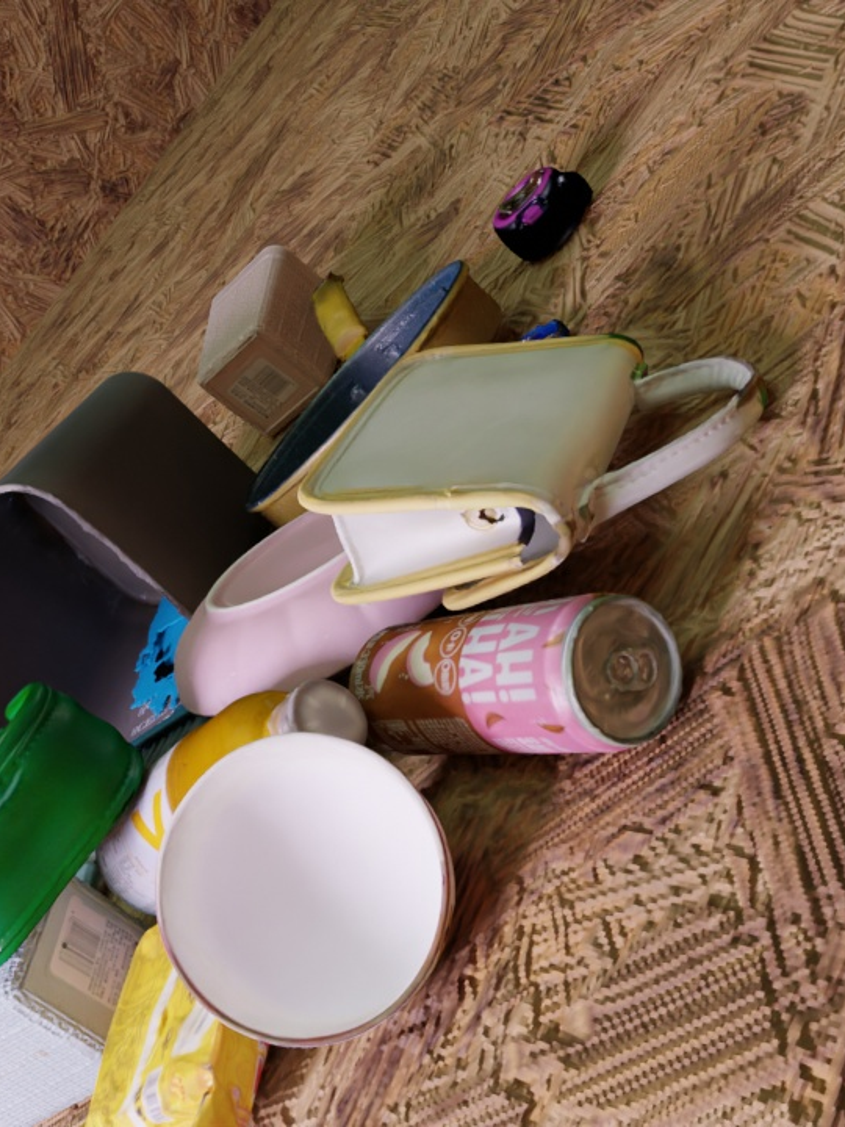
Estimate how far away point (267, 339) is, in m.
1.077
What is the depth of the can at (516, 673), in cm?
56.7
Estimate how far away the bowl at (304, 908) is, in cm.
55.3
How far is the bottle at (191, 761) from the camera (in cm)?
65.2
